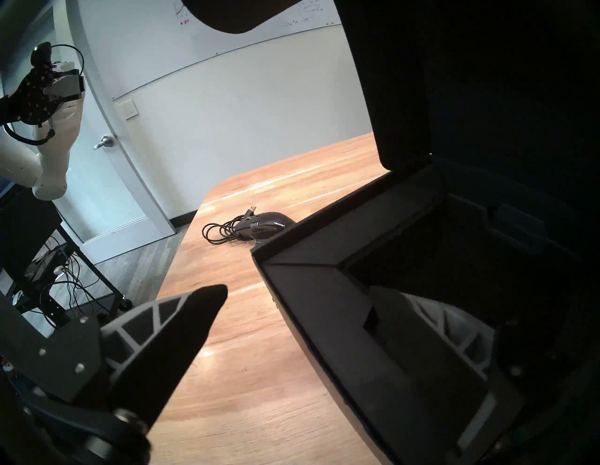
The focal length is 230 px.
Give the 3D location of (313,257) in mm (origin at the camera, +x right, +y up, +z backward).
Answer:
(12, -22, -161)

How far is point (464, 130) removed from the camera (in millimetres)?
170

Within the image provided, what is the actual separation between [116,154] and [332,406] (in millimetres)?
2185

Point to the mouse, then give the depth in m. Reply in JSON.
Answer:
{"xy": [264, 225], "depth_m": 0.394}

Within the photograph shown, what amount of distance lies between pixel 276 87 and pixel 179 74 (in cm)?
73.3

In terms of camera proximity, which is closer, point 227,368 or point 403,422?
point 403,422

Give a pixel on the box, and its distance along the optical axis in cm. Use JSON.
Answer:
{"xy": [324, 292], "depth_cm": 13.6}

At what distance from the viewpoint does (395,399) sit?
0.275 ft

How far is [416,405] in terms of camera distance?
0.079m

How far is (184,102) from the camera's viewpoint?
1.625 meters

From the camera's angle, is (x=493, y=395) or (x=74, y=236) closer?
(x=493, y=395)

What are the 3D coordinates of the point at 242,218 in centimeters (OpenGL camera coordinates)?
(-11.9, 1.8, -49.7)

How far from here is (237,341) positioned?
280 millimetres

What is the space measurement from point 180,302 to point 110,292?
2.023m

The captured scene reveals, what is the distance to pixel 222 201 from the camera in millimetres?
619

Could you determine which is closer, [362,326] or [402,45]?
[362,326]

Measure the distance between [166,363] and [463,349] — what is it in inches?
3.63

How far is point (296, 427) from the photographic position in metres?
0.190

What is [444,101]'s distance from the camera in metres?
0.168
